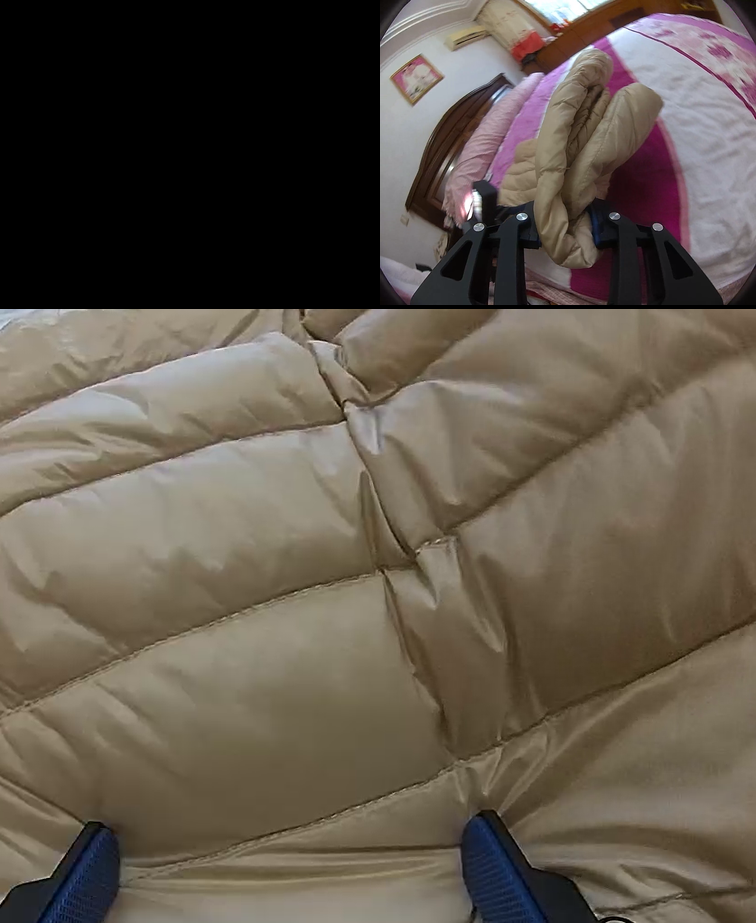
Does the gap between the lens and point column 43, row 669 exceed 60 millimeters? Return a boolean.
Answer:
true
Does the gap between the lens and point column 401, row 776 exceed 69 millimeters? Return a boolean.
Answer:
true
Does the gap between the lens and point column 307, row 884 exceed 44 millimeters? Return a boolean.
Answer:
true
Does the gap between the lens and point column 491, row 714 exceed 50 millimeters? Return a boolean.
Answer:
true
